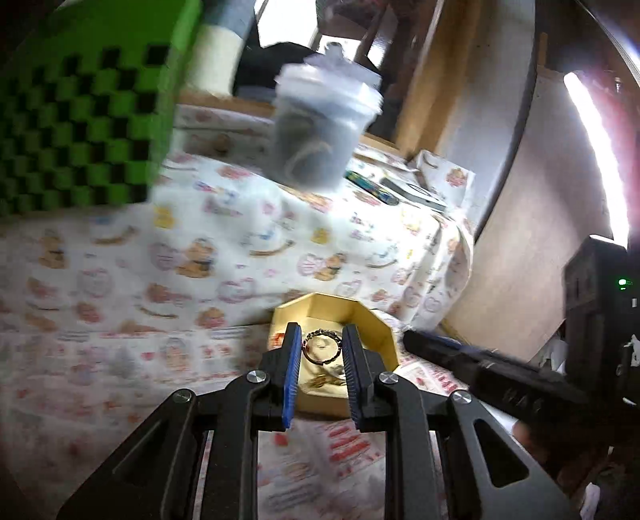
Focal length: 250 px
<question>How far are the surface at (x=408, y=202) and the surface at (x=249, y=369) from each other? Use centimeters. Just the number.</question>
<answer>25.0</answer>
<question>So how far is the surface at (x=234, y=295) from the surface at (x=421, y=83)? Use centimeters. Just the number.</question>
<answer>43.9</answer>
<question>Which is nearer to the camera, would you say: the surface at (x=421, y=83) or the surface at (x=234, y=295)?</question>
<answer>surface at (x=234, y=295)</answer>
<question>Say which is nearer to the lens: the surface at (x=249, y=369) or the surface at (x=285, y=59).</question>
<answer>surface at (x=249, y=369)</answer>
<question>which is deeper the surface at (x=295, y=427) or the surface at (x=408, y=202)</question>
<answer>surface at (x=408, y=202)</answer>
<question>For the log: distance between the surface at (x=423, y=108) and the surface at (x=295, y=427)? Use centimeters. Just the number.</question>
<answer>48.9</answer>
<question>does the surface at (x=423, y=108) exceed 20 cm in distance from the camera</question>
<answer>yes</answer>
